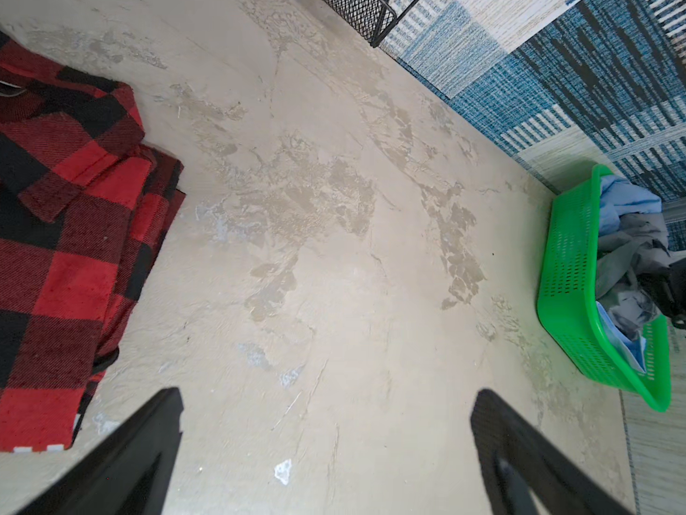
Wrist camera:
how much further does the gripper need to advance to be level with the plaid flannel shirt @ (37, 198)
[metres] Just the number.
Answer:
0.120
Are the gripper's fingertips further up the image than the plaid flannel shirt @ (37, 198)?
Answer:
no
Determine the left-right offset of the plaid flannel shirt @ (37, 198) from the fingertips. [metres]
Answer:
0.174 left
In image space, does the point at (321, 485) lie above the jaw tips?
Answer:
no
